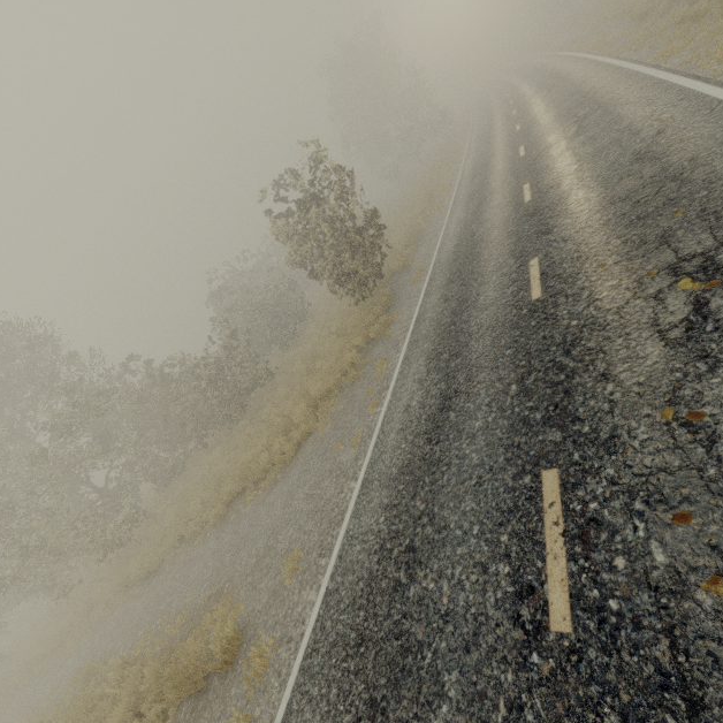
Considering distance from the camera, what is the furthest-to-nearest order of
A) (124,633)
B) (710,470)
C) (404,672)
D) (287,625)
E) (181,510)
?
(181,510), (124,633), (287,625), (404,672), (710,470)

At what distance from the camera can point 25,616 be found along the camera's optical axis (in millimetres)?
27400

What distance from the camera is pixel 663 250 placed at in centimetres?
500

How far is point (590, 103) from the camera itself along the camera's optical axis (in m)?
12.0

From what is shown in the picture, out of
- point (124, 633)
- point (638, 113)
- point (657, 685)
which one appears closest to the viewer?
point (657, 685)

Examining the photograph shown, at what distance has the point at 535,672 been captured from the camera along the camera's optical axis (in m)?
2.84

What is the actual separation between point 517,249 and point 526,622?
7.38m

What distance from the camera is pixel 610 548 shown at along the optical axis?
3049 mm

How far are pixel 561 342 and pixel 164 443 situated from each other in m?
20.8

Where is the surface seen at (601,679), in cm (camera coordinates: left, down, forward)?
(-167, 222, 255)

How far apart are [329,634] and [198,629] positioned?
196 inches

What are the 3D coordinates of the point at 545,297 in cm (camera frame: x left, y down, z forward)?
(-310, -108, 623)

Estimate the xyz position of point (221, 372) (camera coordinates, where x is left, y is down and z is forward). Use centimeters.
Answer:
(710, 56, 1868)

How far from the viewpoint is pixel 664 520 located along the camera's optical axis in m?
2.91

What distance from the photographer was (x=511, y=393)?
5232mm

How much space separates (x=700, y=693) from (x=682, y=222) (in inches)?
214

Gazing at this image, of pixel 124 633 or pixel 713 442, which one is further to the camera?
pixel 124 633

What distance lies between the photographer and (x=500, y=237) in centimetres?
963

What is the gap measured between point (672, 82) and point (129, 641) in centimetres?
2051

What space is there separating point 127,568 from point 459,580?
1659 centimetres

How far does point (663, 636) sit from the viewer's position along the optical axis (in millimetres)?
2479

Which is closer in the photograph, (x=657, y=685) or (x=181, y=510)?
(x=657, y=685)

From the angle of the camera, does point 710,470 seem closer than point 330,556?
Yes
